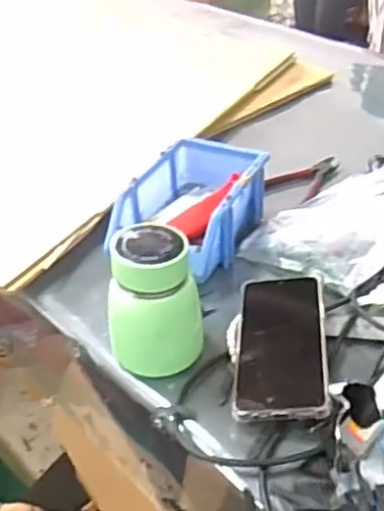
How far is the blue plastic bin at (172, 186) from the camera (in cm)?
70.1
